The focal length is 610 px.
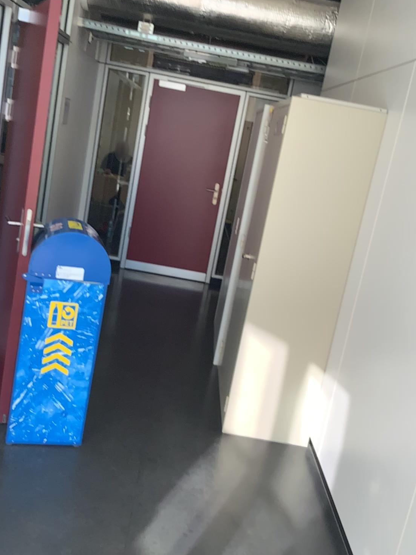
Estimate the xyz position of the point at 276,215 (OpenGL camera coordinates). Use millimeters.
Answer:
(365, 328, -3242)

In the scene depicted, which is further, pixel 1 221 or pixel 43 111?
pixel 1 221

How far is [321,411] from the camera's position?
131 inches

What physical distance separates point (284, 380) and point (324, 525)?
34.1 inches

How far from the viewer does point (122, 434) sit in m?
3.28

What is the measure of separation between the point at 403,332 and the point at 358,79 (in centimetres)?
212

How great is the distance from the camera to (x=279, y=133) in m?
3.95

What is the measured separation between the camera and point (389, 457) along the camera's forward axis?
90.9 inches

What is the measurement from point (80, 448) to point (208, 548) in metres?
0.88

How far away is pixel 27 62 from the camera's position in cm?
292

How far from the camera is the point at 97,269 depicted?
9.45 ft

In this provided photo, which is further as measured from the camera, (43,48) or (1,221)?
(1,221)

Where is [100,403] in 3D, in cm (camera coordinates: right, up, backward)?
(-63, -74, -360)

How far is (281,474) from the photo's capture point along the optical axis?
3184 mm

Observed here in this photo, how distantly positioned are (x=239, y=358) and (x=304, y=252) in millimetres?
686

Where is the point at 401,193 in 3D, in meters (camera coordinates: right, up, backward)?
(0.86, 0.37, -2.69)

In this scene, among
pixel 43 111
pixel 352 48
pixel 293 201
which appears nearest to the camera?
pixel 43 111

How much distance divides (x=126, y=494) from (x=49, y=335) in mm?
808

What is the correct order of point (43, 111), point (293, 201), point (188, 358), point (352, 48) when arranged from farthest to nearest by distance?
point (188, 358) > point (352, 48) > point (293, 201) > point (43, 111)

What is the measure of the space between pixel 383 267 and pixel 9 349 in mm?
1886

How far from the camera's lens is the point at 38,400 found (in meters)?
2.96

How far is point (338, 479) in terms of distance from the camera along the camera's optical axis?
2.83m

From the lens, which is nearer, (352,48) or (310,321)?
(310,321)
